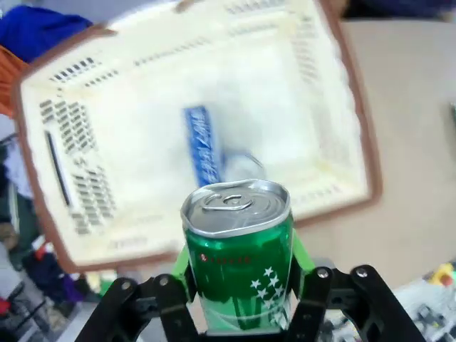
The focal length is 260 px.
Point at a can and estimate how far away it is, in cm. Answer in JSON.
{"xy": [239, 249], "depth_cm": 9.8}
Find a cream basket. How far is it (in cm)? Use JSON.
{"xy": [72, 164], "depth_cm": 33.0}
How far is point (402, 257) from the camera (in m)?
0.471
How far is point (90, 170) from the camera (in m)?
0.373
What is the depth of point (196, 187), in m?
0.446
